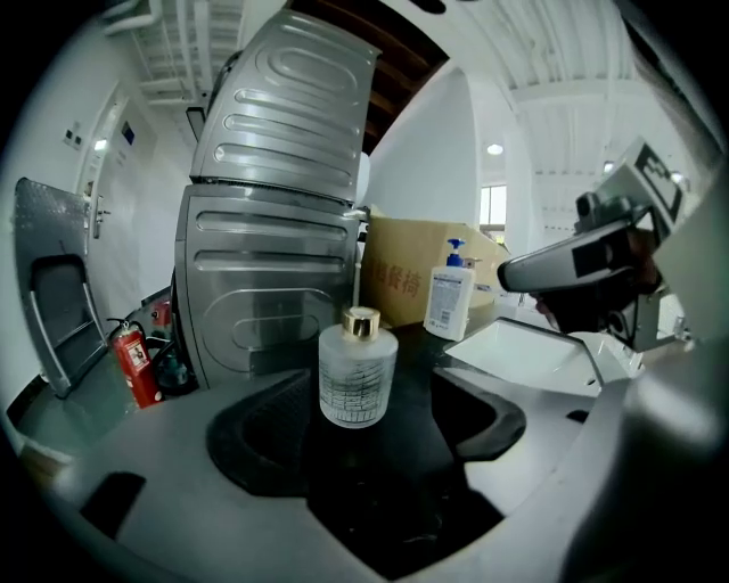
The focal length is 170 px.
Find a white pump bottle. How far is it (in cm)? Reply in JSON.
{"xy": [450, 300], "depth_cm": 31.0}
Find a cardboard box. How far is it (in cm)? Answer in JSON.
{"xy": [402, 282], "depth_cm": 64.0}
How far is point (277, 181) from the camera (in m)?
0.365
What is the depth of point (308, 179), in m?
0.408
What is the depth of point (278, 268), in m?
0.424
